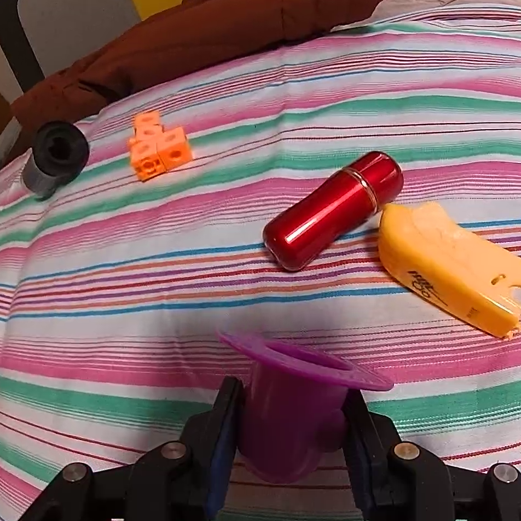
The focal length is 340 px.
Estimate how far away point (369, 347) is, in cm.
13.2
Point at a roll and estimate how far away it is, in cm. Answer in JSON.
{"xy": [55, 159], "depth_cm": 22.1}
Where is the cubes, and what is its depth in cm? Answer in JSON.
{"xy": [156, 148], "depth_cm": 19.4}
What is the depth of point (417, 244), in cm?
12.0
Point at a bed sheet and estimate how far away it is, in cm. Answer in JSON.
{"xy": [455, 134], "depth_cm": 16.6}
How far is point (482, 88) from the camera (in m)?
0.18
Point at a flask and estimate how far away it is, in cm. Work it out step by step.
Position in the image: (334, 211)
Opposite edges: (318, 187), (350, 231)
Span in pixels = sqrt((350 - 318)**2 + (231 - 187)**2) = 54 px
Physical span ~ 2.4 cm
Depth = focal length * physical span / span in pixels = 340 * 2.4 / 54 = 15.1 cm
